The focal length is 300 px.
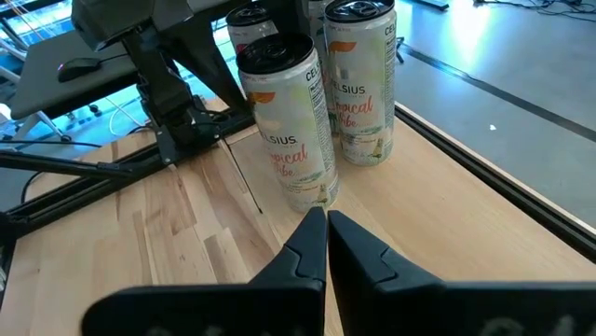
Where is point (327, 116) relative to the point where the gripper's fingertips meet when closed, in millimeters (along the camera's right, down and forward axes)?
(8, -59, 130)

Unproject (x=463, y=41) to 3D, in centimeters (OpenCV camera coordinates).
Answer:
(125.3, -99.1, 235.6)

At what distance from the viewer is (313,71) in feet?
0.66

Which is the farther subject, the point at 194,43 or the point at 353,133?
the point at 353,133

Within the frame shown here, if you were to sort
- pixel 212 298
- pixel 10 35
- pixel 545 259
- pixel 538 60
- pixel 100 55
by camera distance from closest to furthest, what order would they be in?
pixel 212 298, pixel 545 259, pixel 100 55, pixel 538 60, pixel 10 35

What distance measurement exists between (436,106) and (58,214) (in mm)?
1912

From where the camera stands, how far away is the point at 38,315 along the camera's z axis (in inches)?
17.39

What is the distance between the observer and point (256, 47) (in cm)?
21.2

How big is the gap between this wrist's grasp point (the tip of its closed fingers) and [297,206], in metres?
0.18

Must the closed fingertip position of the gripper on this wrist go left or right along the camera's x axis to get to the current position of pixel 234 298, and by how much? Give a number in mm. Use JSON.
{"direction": "left", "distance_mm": 19}

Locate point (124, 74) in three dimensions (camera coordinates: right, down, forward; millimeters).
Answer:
(-518, -269, 862)

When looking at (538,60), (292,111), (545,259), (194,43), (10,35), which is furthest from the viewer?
(10,35)

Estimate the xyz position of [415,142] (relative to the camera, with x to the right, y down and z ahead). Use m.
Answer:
(0.124, -0.028, 0.336)

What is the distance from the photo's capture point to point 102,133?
2389mm

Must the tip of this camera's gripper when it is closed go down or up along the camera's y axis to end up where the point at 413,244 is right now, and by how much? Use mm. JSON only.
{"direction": "down", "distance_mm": 46}

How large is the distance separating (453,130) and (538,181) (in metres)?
0.49

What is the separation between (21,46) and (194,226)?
2821 millimetres

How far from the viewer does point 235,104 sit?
0.21 metres

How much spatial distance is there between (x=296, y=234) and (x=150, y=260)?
476 mm

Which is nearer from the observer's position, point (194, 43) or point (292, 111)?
point (194, 43)

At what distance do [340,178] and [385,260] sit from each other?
25.4 centimetres

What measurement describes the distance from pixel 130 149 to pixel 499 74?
221.7 centimetres

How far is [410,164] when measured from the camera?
0.32 meters

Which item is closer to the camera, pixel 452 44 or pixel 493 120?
pixel 493 120

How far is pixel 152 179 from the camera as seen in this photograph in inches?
23.74

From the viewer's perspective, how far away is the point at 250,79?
0.641 ft

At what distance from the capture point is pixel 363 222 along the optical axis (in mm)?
280
